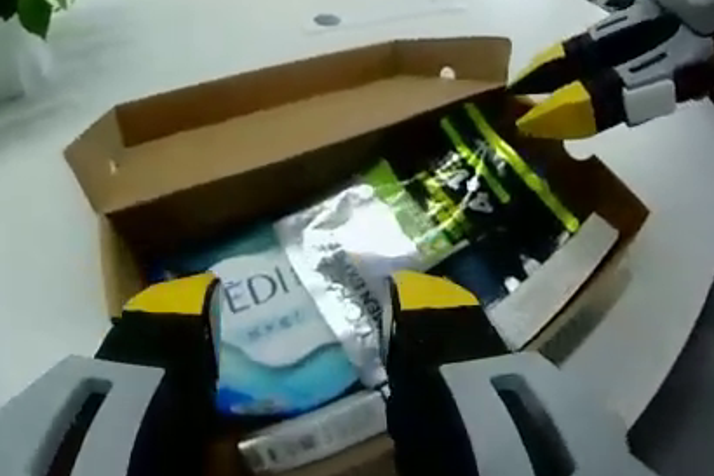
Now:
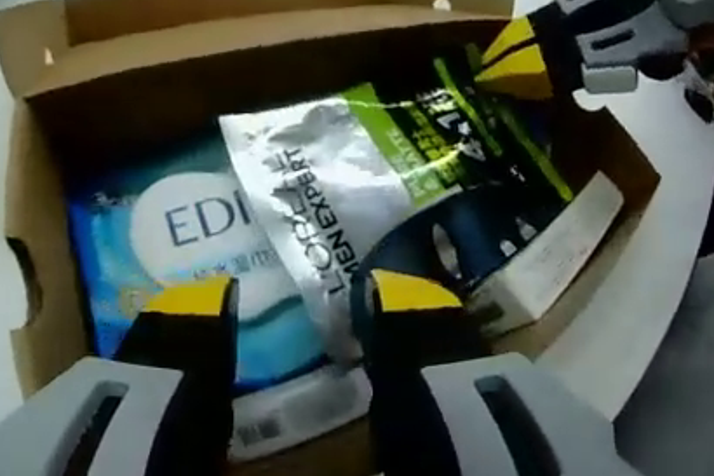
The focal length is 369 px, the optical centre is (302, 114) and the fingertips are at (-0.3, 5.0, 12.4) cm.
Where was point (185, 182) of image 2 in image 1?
[237, 263]
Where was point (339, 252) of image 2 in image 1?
[368, 306]
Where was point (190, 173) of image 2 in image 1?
[241, 256]
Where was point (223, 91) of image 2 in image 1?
[267, 186]
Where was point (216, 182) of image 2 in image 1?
[262, 261]
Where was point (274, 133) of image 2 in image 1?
[314, 223]
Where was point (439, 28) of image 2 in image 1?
[441, 108]
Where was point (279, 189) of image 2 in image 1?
[320, 265]
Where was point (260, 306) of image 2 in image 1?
[301, 350]
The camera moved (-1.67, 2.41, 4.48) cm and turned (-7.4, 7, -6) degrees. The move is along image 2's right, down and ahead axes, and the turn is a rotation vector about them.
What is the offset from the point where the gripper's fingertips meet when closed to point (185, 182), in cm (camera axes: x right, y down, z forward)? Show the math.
In image 1: (237, 263)
Lens distortion: too large to triangulate
Depth by eye ~ 16.1 cm
Right of the camera ~ -5.4 cm
Down from the camera ~ 3.1 cm
Offset = (right, down, depth) - fingertips = (-5.4, 3.1, 16.1) - (-0.3, 5.0, 12.4) = (-5.1, -1.9, 3.7) cm
Between the fingers? no
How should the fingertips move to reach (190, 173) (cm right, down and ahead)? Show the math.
In image 1: (241, 256)
Lens distortion: too large to triangulate
Depth by eye ~ 16.4 cm
Right of the camera ~ -5.2 cm
Down from the camera ~ 2.7 cm
Offset = (right, down, depth) - fingertips = (-5.2, 2.7, 16.4) - (-0.3, 5.0, 12.4) = (-4.9, -2.3, 4.0) cm
Between the fingers? no
